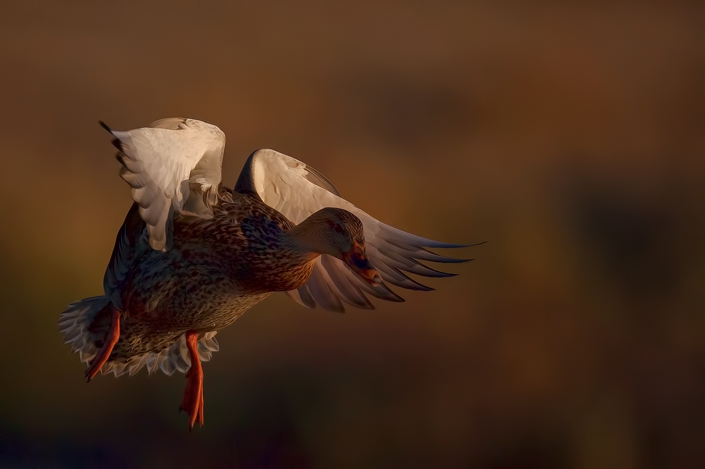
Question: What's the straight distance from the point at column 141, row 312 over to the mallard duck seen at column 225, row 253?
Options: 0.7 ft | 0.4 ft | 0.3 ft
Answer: 0.4 ft

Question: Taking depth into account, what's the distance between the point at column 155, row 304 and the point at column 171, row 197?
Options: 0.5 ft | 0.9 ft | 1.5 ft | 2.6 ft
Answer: 0.5 ft

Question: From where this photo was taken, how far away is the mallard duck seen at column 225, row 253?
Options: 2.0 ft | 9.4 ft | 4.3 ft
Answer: 4.3 ft

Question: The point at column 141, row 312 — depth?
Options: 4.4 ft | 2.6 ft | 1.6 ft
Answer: 4.4 ft

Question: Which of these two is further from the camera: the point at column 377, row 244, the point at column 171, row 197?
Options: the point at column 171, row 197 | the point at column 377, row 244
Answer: the point at column 377, row 244

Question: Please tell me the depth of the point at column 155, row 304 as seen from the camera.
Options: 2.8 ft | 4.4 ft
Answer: 4.4 ft

